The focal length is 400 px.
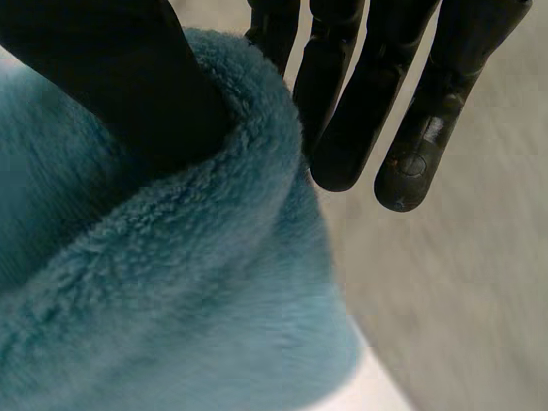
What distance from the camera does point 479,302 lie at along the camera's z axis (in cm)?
52.8

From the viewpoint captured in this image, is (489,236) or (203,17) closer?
(489,236)

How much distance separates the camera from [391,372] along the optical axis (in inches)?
22.58

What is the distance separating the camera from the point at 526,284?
504mm

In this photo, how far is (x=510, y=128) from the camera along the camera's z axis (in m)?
0.525

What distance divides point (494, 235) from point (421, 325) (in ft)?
0.528

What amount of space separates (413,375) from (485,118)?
37.7cm

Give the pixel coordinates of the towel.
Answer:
[131,303]

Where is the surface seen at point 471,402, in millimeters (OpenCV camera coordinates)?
(265, 264, 524)

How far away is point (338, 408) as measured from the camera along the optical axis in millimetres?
422

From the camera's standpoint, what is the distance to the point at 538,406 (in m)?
0.489

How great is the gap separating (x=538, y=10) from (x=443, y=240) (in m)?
0.336

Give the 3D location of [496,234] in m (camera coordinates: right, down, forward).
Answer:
(0.299, 0.039, 0.524)

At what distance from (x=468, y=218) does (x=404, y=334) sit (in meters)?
0.190

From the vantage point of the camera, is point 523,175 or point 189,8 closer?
point 523,175

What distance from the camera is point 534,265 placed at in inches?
19.74

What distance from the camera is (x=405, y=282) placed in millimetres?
575
